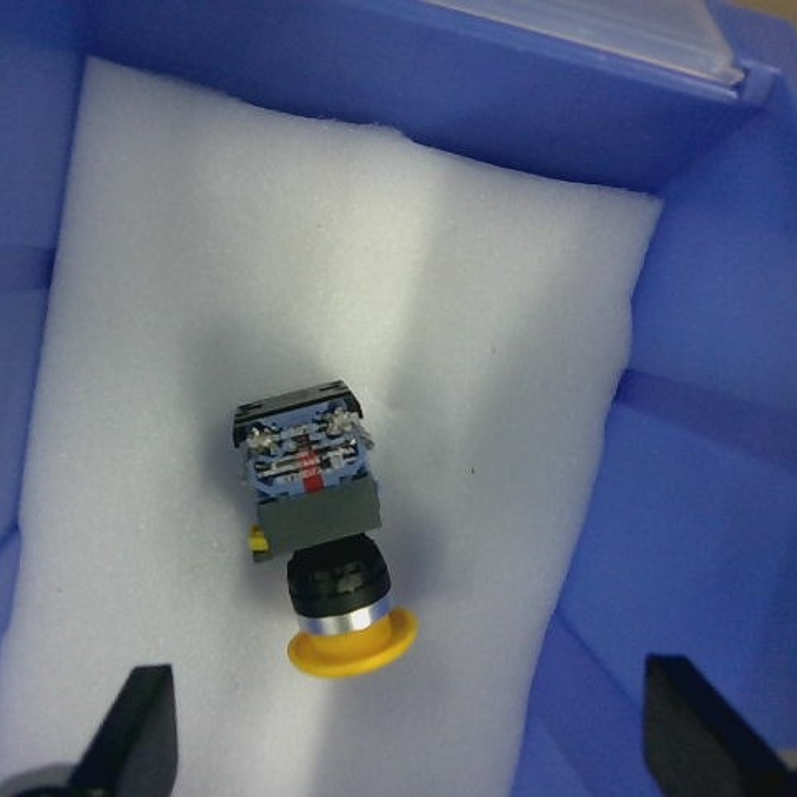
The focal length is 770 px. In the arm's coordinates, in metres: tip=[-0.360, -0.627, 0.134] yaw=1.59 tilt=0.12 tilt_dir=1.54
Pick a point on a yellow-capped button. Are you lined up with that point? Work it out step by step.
Yellow-capped button: pixel (312, 532)
Where the gripper would land: (369, 590)
Error right in the image ≈ -0.016 m
Error up in the image ≈ 0.017 m
Image right, in the arm's axes = (cos(yaw), sin(yaw)) = (cos(1.59), sin(1.59)) = (-0.019, 1.000)
Image up, in the arm's axes = (-sin(yaw), cos(yaw)) = (-1.000, -0.019)
Move = error right * image right + error up * image up = -0.016 * (-0.019, 1.000) + 0.017 * (-1.000, -0.019) = (-0.017, -0.016) m
Target = tip + move = (-0.360, -0.627) + (-0.017, -0.016) = (-0.377, -0.643) m
Length of the move = sqrt((-0.017)^2 + (-0.016)^2) = 0.023 m
Lined up (within 0.02 m)? 0.023 >= 0.02, so no
